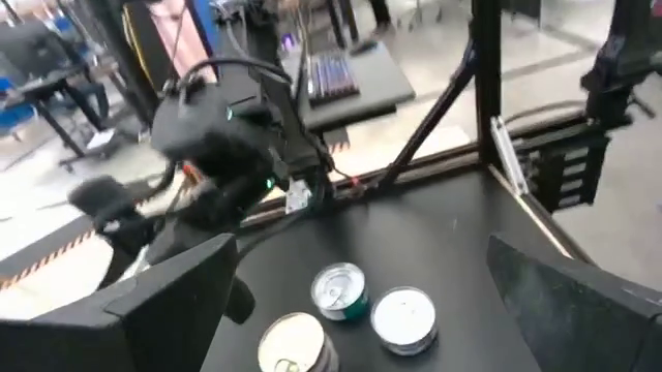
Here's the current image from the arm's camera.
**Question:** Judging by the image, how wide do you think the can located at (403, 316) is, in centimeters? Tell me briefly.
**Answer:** About 8.3 cm.

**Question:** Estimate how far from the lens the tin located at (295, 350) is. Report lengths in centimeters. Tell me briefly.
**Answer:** Depth: 41.0 cm.

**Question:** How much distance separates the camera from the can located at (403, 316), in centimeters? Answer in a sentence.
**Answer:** The can located at (403, 316) sits about 44.8 cm away.

